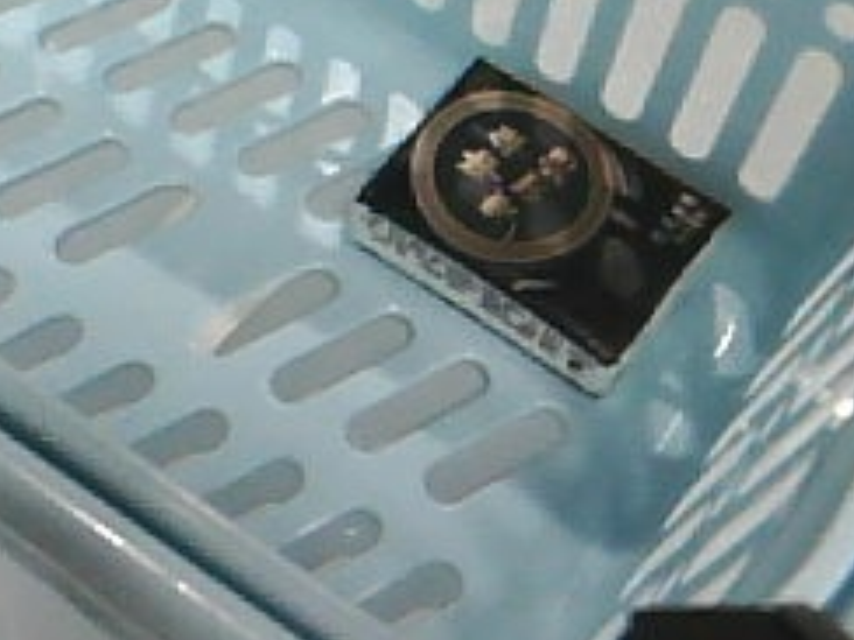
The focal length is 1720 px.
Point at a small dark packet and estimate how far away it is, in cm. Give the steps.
Pixel: (512, 208)
Endpoints: (410, 140), (661, 301)
Size in the image = sqrt((661 - 410)**2 + (301 - 140)**2) = 298 px
Physical size ~ 7.1 cm
Distance from the camera = focal length * physical size / size in the image = 1720 * 7.1 / 298 = 41.0 cm
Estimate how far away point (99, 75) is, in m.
0.453
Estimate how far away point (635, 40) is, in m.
0.411
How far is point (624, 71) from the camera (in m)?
0.415
